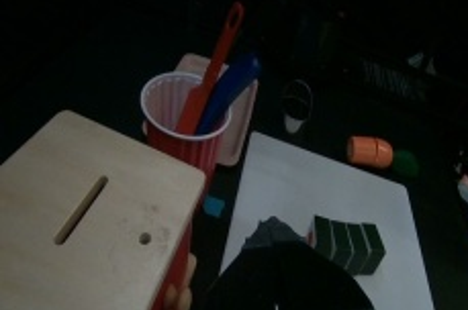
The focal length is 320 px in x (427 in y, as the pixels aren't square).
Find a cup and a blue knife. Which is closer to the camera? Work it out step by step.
Cup: at (162, 98), depth: about 38.7 cm
Blue knife: at (242, 72), depth: about 34.5 cm
Depths: 34.5 < 38.7
Closer to the camera: blue knife
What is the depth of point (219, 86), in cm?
36.7
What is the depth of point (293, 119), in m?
0.541
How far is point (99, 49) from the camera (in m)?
0.585
